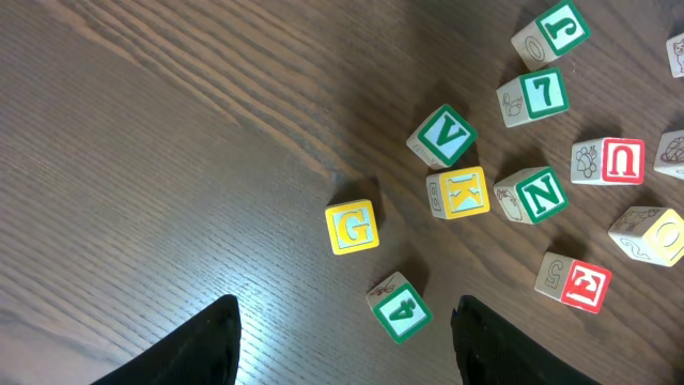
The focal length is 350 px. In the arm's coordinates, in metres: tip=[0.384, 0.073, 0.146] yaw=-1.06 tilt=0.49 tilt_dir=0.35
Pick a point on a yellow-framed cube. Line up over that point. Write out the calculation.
Yellow-framed cube: pixel (350, 217)
Going straight down, the gripper lands at: (324, 245)
Offset right in the picture ≈ 0.015 m
Offset up in the picture ≈ 0.023 m
Picture right, in the arm's axes = (cos(yaw), sin(yaw)) = (cos(-1.06), sin(-1.06)) = (0.489, -0.872)
Picture up, in the arm's axes = (-sin(yaw), cos(yaw)) = (0.872, 0.489)
Move = offset right * picture right + offset up * picture up = 0.015 * (0.489, -0.872) + 0.023 * (0.872, 0.489) = (0.027, -0.002) m
Target = tip + move = (0.384, 0.073) + (0.027, -0.002) = (0.411, 0.071) m
Distance to move = sqrt(0.027^2 + (-0.002)^2) = 0.027 m
Lined up before moving (within 0.02 m)? 0.027 >= 0.02, so no
